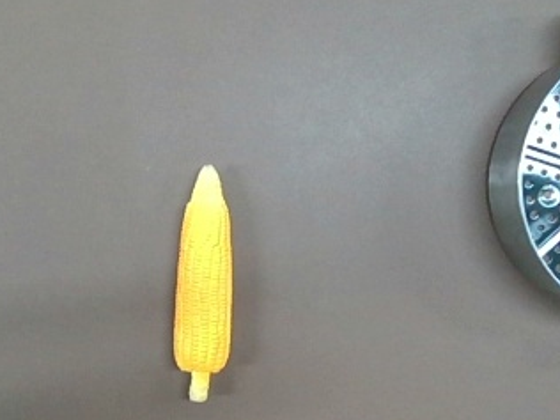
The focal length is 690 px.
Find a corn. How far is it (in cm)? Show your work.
Position in the image: (201, 346)
Edge pixels: (202, 169), (202, 401)
Size in the image = 401 - 169 = 232 px
Actual size: about 20.5 cm
Depth = focal length * actual size / size in the image = 690 * 20.5 / 232 = 61.0 cm
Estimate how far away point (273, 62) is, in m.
0.603
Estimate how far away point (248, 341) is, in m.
0.634
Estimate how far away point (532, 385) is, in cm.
63.8
